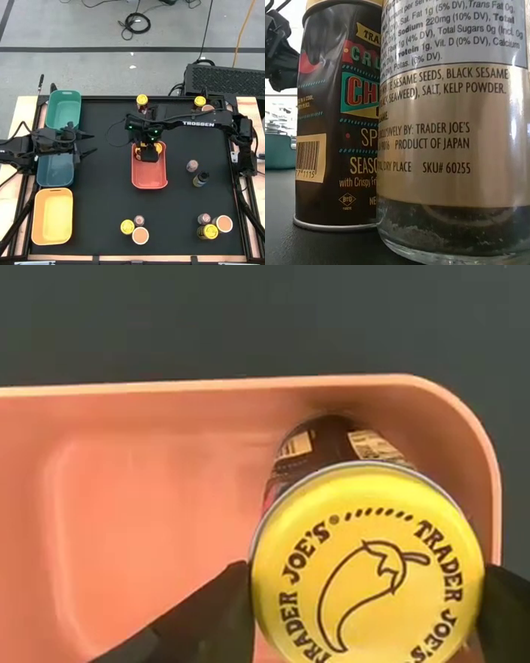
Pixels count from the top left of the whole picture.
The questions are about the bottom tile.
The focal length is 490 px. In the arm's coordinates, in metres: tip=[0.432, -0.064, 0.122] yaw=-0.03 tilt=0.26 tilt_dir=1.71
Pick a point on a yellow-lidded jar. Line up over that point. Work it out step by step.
Yellow-lidded jar: at (366, 577)
Going straight down, the gripper lands at: (366, 585)
Error right in the image ≈ 0.000 m
Error up in the image ≈ 0.006 m
Image right, in the arm's axes = (cos(yaw), sin(yaw)) = (cos(-0.03), sin(-0.03)) = (1.000, -0.030)
Image up, in the arm's axes = (-sin(yaw), cos(yaw)) = (0.030, 1.000)
Move = error right · image right + error up · image up = 0.000 · (1.000, -0.030) + 0.006 · (0.030, 1.000) = (0.000, 0.006) m
Goal = tip + move = (0.432, -0.064) + (0.000, 0.006) = (0.432, -0.058) m
Distance to move = √(0.000² + 0.006²) = 0.006 m
Lined up before moving (within 0.02 m)? 0.006 < 0.02, so yes
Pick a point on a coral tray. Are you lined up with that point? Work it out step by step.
Coral tray: at (65, 516)
Going straight down, the gripper lands at: (366, 585)
Error right in the image ≈ -0.140 m
Error up in the image ≈ -0.001 m
Image right, in the arm's axes = (cos(yaw), sin(yaw)) = (cos(-0.03), sin(-0.03)) = (1.000, -0.030)
Image up, in the arm's axes = (-sin(yaw), cos(yaw)) = (0.030, 1.000)
Move = error right · image right + error up · image up = -0.140 · (1.000, -0.030) + (-0.001) · (0.030, 1.000) = (-0.140, 0.003) m
Goal = tip + move = (0.432, -0.064) + (-0.140, 0.003) = (0.292, -0.061) m
Distance to move = √((-0.140)² + 0.003²) = 0.140 m
Lined up (within 0.02 m)? 0.140 ≥ 0.02, so no
